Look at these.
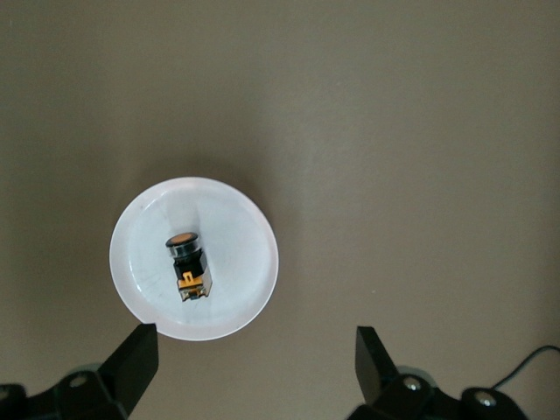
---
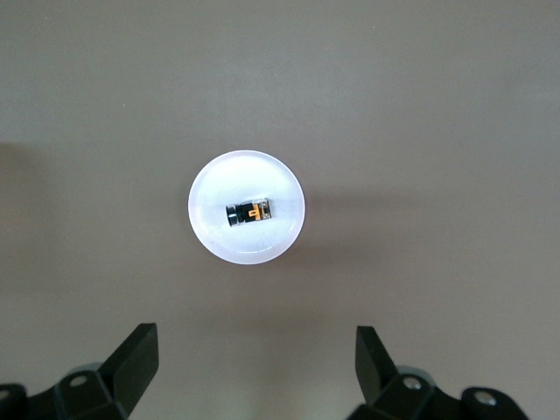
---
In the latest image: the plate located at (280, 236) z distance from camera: 0.559 m
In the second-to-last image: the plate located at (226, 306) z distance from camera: 0.391 m
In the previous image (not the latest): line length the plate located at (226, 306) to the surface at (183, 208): 0.123 m
